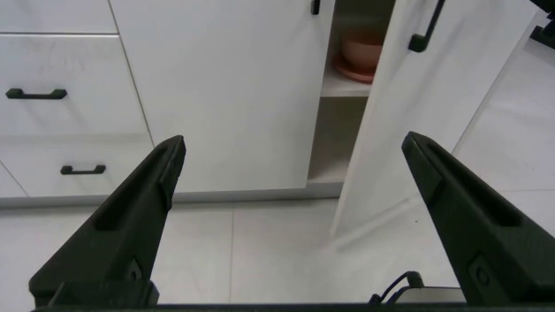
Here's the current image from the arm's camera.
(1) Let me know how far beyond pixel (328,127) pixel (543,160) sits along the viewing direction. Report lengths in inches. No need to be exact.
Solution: about 8in
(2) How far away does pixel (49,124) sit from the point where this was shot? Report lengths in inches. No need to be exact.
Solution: about 25in
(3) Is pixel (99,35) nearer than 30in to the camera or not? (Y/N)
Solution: Y
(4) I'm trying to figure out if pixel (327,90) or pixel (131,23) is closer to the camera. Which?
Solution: pixel (131,23)
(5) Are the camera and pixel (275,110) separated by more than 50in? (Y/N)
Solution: N
